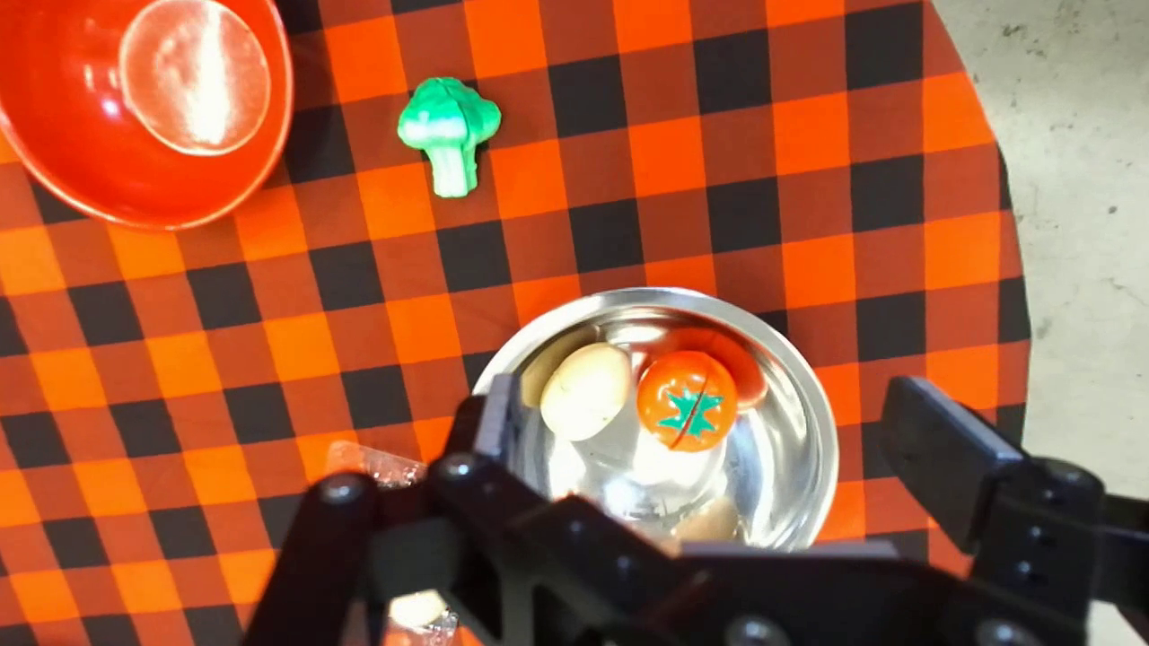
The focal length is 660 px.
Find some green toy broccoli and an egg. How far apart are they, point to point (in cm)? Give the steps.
Green toy broccoli: pixel (450, 135), depth ≈ 33.1 cm
Egg: pixel (587, 393), depth ≈ 38.0 cm
Offset across the image ≈ 15.2 cm
Depth offset = 38.0 − 33.1 = 4.9 cm
Straight-line distance = √(offset across the image² + depth offset²) = √(15.2² + 4.9²) = 16.0 cm
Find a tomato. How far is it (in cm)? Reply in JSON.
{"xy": [687, 401], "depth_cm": 36.9}
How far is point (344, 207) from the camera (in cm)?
39.7
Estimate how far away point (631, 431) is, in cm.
41.4
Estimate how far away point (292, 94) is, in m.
0.328
